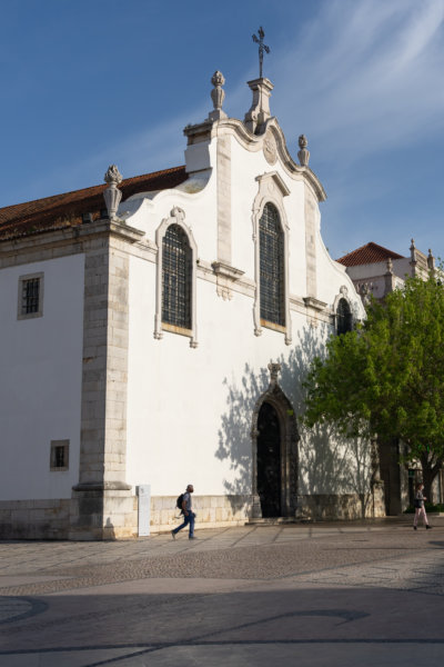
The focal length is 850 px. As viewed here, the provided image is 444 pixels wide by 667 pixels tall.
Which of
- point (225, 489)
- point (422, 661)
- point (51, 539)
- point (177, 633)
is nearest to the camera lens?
point (422, 661)

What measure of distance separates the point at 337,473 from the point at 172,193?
1503 cm

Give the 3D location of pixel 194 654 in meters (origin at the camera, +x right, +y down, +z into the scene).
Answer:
(-0.22, 2.58, 6.84)

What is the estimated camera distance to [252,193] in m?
33.2

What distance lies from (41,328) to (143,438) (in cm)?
460

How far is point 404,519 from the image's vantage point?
34625 mm

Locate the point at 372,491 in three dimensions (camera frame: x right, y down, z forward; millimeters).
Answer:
(6914, 7271, 39062)

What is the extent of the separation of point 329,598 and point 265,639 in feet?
8.58

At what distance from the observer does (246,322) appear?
1245 inches

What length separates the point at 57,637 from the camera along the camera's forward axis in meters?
7.79

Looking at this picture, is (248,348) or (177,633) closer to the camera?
(177,633)

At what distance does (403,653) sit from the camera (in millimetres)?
6637

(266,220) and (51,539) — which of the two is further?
(266,220)

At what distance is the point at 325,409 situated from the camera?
32.4 metres

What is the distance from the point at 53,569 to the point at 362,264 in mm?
44492

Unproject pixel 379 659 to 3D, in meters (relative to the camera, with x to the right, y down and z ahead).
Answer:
(1.19, 2.46, 6.41)

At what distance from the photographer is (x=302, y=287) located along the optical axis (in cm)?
3572

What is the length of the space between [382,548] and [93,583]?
24.7ft

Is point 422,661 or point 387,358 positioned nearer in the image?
point 422,661

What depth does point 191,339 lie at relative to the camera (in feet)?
92.3

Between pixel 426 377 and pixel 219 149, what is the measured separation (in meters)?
11.5

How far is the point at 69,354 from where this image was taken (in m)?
25.0

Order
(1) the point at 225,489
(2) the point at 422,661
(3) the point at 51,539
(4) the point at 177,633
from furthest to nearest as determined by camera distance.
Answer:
(1) the point at 225,489, (3) the point at 51,539, (4) the point at 177,633, (2) the point at 422,661
